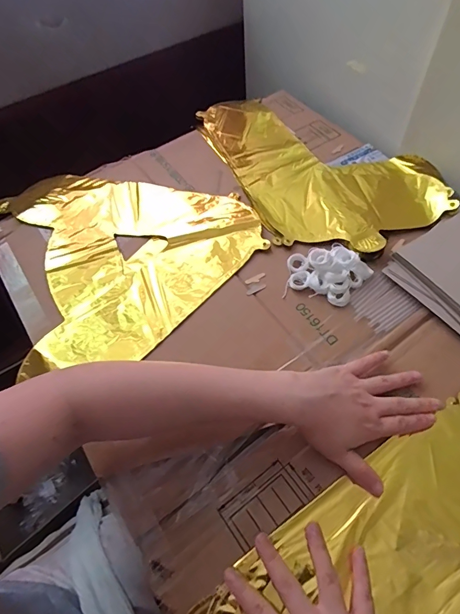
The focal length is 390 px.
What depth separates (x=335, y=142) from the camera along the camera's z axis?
0.641 meters

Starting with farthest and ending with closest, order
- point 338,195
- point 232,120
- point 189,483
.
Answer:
1. point 232,120
2. point 338,195
3. point 189,483

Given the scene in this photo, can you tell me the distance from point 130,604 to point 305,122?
0.743m

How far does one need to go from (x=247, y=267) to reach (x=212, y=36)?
0.752 meters

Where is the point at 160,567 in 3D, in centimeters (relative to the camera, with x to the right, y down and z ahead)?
(-6.2, 23.2, 34.8)

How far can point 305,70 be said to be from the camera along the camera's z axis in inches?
37.55

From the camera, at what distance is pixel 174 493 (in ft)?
1.239

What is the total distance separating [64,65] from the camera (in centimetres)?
87.8

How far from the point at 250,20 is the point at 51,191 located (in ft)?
1.984

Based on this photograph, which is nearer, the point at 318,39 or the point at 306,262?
the point at 306,262

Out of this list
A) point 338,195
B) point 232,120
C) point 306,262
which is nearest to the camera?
point 306,262

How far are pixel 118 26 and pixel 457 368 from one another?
1.083 meters

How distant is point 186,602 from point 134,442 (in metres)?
0.142

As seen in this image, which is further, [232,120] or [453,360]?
[232,120]

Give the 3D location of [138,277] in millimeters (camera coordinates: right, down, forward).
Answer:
(-117, -38, 501)

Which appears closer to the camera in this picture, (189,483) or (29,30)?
(189,483)

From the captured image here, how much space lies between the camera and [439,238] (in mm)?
503

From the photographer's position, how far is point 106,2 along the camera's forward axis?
887 mm

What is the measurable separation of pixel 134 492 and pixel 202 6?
1.277m

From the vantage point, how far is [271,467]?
0.381m

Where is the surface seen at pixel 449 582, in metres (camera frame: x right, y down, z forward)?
(0.182, 0.228, 0.321)

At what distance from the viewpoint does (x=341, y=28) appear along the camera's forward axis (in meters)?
0.902

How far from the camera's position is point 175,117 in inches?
40.80
